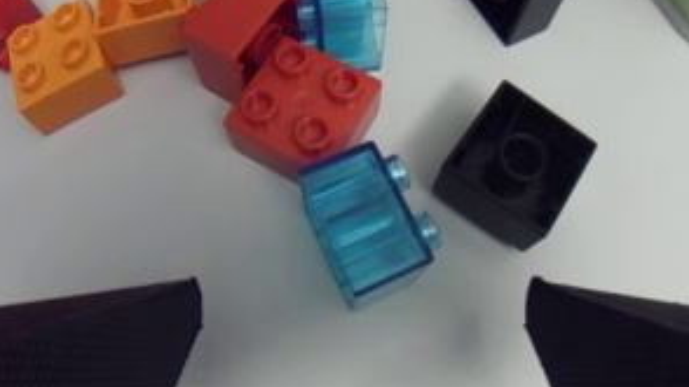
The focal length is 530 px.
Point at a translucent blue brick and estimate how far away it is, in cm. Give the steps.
Position in the image: (378, 242)
Opposite edges: (336, 155), (402, 287)
Size in pixels = sqrt((402 - 336)**2 + (287 - 155)**2) = 148 px
Real size ~ 3.4 cm
Depth = focal length * real size / size in pixels = 530 * 3.4 / 148 = 12.2 cm
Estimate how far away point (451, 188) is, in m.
0.138
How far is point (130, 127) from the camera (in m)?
0.154
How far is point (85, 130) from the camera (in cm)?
15.3
